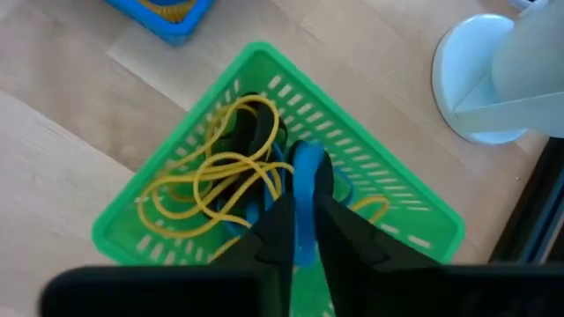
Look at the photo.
1. Forward gap along the gripper's axis between gripper tips and the green basket near (419,220)?
53 millimetres
2. What movement along the gripper's own three axes takes its tips to the blue basket near (173,32)?
56 millimetres left, 63 millimetres up, 36 millimetres forward
3. What's the horizontal offset of the green basket near (419,220) from the tool tip in this view?
74 millimetres right
